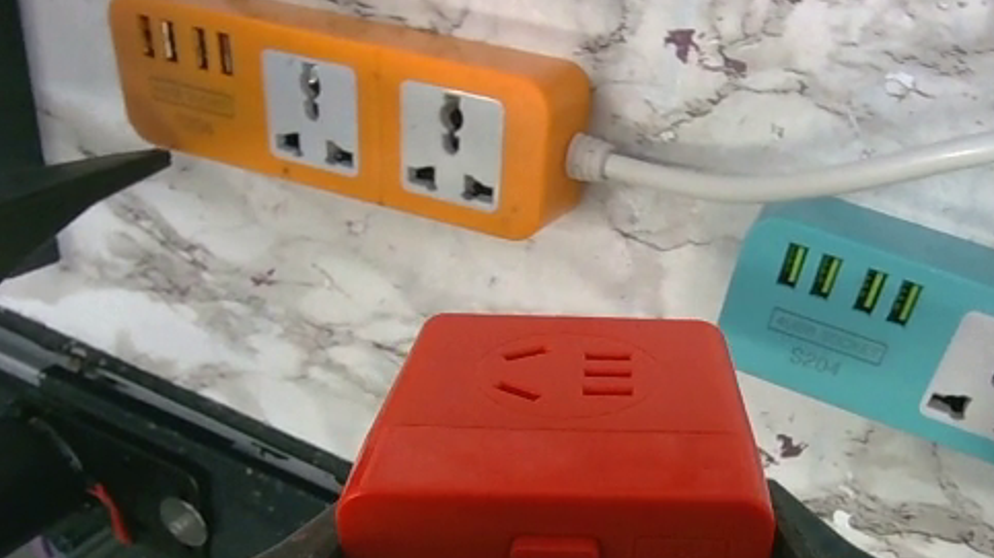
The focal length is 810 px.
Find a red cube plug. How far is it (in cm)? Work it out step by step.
Location: (556, 519)
Endpoints: (341, 544), (767, 554)
Apparent span = √((767 - 341)² + (554 - 544)²) = 426 px
Actual span ≈ 5.8 cm
Distance = focal length · actual span / apparent span = 810 · 5.8 / 426 = 11.0 cm
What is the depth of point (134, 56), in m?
0.26
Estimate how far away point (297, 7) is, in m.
0.26
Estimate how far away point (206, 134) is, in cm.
26.9
